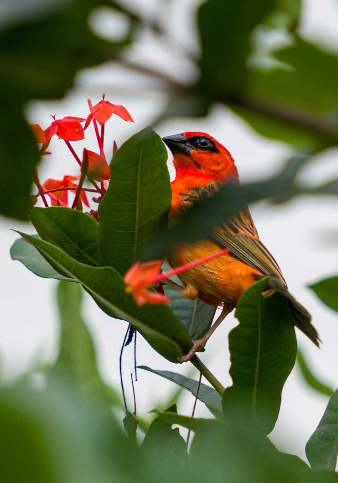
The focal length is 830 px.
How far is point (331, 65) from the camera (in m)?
0.240
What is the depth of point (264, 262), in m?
0.472
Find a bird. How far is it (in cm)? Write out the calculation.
Position in the image: (232, 234)
Endpoints: (179, 134), (316, 344)
Span in pixels = √((316 - 179)² + (344 - 134)²) = 251 px
Real span ≈ 14.2 cm
Distance = focal length × real span / span in pixels = 830 × 14.2 / 251 = 47.0 cm
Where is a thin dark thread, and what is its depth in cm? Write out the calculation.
Position in the image: (120, 370)
Endpoints: (125, 412), (128, 326)
Span in pixels = √((128 - 125)² + (412 - 326)²) = 86 px
Real span ≈ 3.9 cm
Distance = focal length × real span / span in pixels = 830 × 3.9 / 86 = 37.6 cm
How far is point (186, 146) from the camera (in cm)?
55.0
